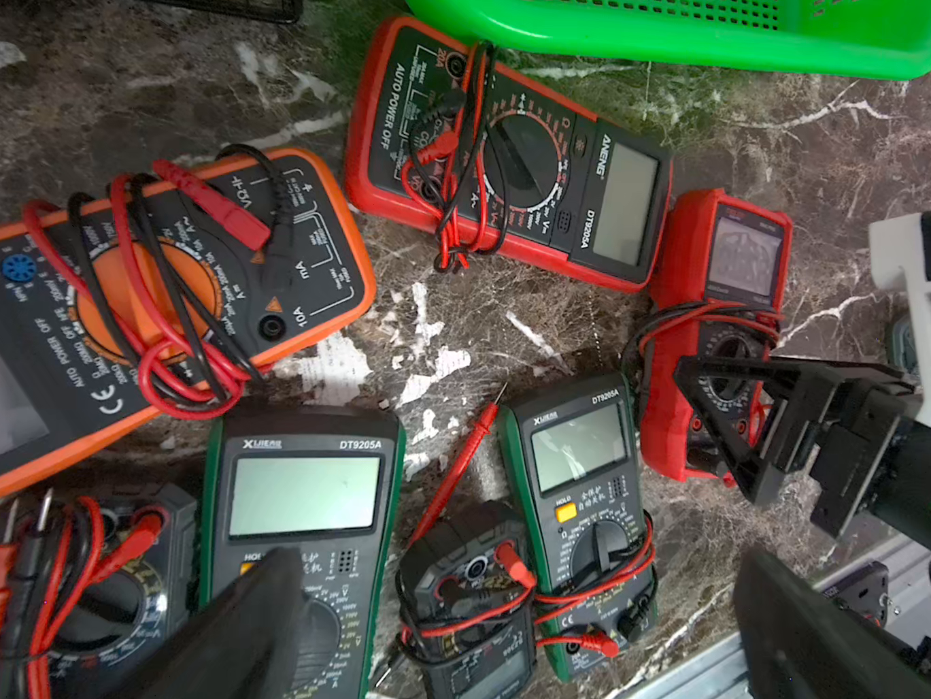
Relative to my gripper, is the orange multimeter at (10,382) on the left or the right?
Left
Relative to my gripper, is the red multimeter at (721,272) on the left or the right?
Right
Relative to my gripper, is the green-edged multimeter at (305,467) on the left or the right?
Left
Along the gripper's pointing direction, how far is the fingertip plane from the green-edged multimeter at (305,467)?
Approx. 99 mm
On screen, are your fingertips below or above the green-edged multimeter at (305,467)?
Below
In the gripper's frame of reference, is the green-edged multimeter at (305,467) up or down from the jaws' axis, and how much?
Down by 69 mm
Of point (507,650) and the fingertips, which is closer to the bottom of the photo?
Point (507,650)
